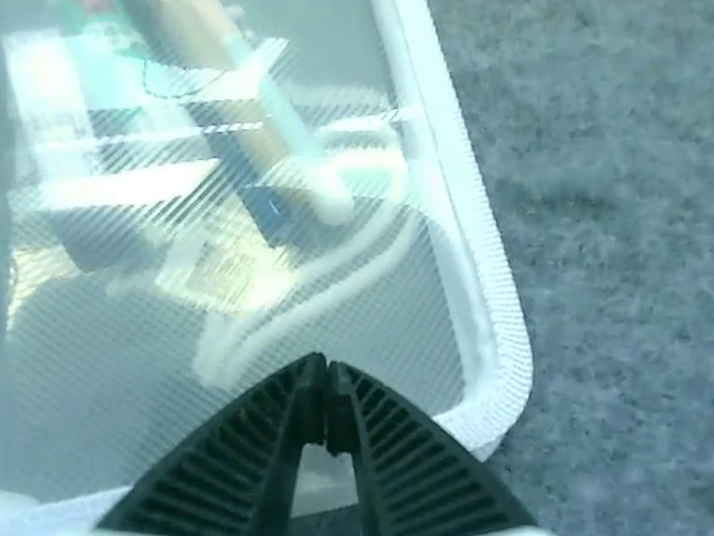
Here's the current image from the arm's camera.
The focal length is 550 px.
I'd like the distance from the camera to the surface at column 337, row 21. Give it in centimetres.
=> Around 17.1 centimetres
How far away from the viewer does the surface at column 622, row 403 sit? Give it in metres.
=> Around 0.146 metres
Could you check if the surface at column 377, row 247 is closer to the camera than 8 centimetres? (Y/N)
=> N
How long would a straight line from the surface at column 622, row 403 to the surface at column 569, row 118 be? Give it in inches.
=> Around 3.3 inches
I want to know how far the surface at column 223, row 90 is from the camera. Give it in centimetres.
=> Around 16.2 centimetres
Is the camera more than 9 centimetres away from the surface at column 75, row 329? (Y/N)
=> Y
